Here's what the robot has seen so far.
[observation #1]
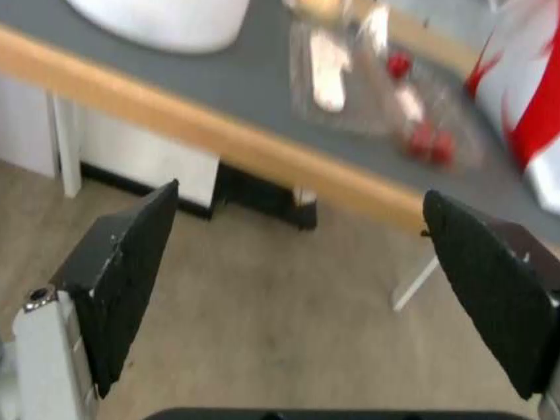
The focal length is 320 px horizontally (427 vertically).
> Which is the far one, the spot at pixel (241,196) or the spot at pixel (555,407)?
The spot at pixel (241,196) is further away.
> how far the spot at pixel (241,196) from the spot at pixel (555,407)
Estimated: 121.5 cm.
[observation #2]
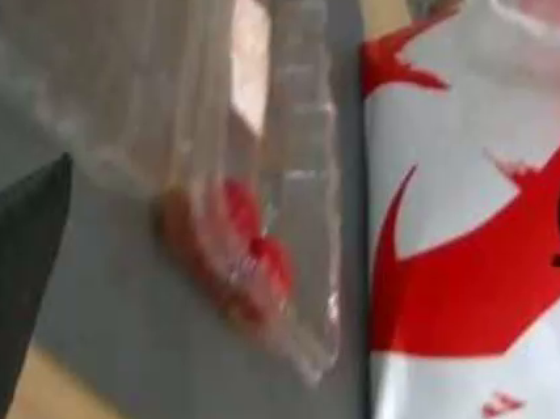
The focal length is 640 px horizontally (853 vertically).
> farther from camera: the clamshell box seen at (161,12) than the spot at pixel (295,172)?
No.
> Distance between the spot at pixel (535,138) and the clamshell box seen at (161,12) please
About 22.4 cm apart.
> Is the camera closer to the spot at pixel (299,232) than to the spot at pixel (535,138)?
Yes.
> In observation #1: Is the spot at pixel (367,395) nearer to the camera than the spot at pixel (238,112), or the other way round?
The spot at pixel (238,112) is closest.
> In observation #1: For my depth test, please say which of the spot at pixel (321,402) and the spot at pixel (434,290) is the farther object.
The spot at pixel (434,290) lies farther out.
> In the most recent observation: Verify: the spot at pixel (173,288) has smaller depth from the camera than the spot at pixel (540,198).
Yes.
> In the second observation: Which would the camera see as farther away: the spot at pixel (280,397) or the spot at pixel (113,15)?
The spot at pixel (280,397) is more distant.
